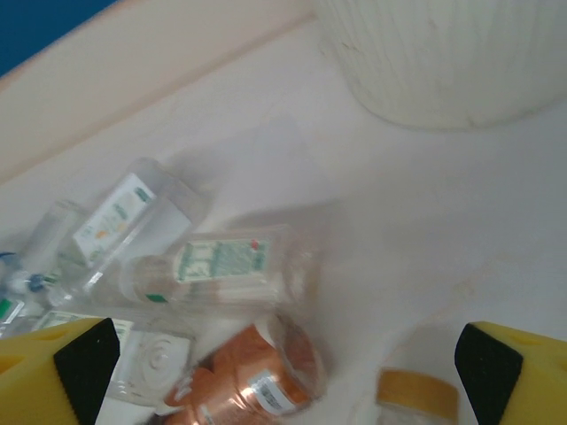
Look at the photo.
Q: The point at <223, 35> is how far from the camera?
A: ~17.7 inches
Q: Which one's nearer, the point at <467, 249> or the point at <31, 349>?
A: the point at <31, 349>
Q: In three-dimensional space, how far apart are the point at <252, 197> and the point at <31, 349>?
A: ~10.5 inches
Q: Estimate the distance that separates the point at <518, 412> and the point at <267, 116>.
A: ~13.8 inches
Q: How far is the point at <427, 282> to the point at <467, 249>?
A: ~1.3 inches
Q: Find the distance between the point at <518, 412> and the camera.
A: ~2.8 inches
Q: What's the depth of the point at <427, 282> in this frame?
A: ~9.0 inches
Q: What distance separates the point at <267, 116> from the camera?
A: ~15.1 inches
